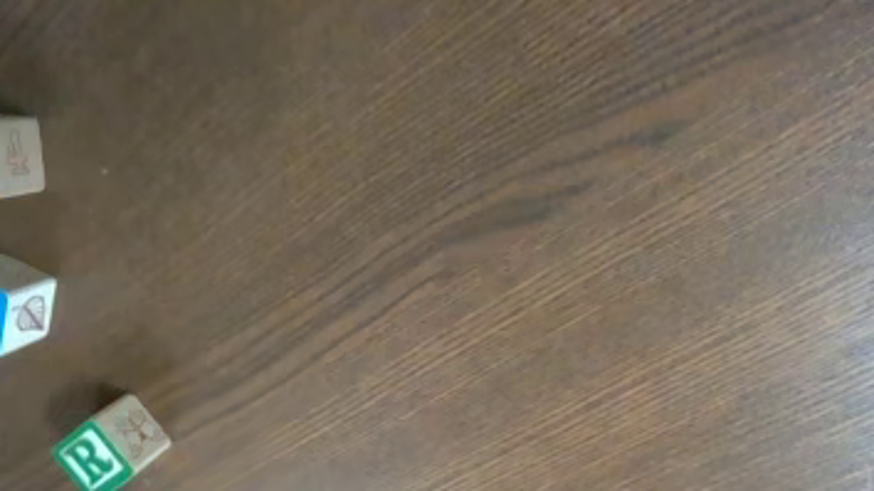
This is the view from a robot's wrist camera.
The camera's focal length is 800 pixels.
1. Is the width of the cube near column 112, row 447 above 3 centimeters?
yes
